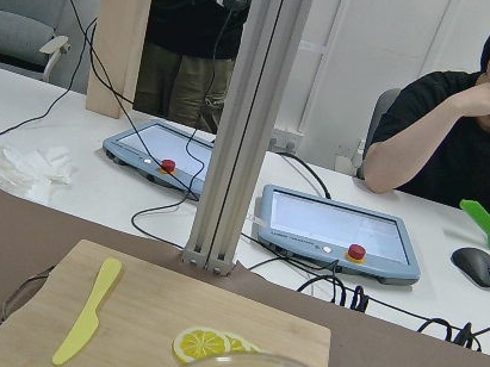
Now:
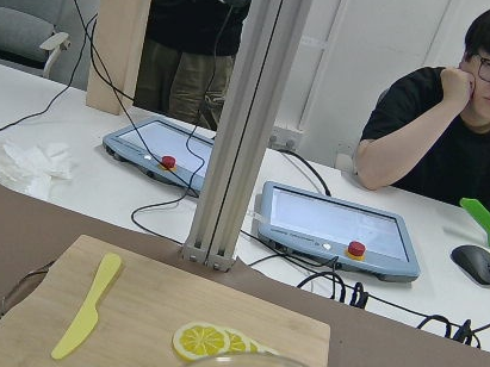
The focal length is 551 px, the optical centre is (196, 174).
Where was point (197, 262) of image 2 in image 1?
[197, 266]
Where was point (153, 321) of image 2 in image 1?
[153, 325]
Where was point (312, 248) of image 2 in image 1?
[313, 251]
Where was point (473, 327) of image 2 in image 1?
[474, 330]
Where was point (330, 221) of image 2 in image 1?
[331, 224]
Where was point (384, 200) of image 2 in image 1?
[384, 203]
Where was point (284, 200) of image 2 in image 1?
[284, 203]
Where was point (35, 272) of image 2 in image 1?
[35, 277]
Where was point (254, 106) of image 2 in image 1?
[254, 111]
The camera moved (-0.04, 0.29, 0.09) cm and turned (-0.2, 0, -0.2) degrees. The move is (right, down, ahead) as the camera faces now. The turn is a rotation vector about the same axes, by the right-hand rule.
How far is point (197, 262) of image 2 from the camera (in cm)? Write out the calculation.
In image 1: (197, 266)
Lens distortion: small
Corrected for the turn = (197, 266) rotated by (0.2, 0, 0.2) degrees = (197, 264)
Parallax in y = 264 - 262 = 2 px, too small to triangulate
Depth ≈ 72.1 cm
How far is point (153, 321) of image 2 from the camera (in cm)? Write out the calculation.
In image 1: (153, 325)
Lens distortion: small
Corrected for the turn = (153, 325) rotated by (0.2, 0, 0.2) degrees = (153, 323)
Parallax in y = 323 - 321 = 2 px, too small to triangulate
Depth ≈ 59.6 cm
